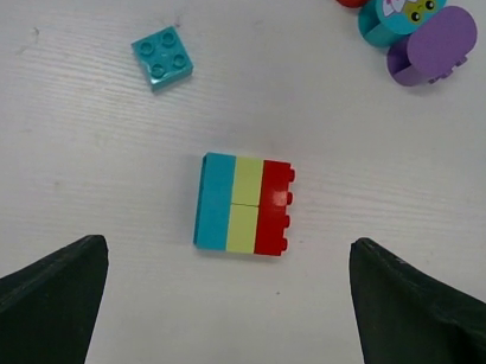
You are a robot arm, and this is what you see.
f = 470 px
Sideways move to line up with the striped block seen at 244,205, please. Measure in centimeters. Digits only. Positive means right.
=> +0.7
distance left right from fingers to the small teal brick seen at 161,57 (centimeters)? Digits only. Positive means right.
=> -4.9
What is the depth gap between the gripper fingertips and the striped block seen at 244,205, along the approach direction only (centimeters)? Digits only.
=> 10.7
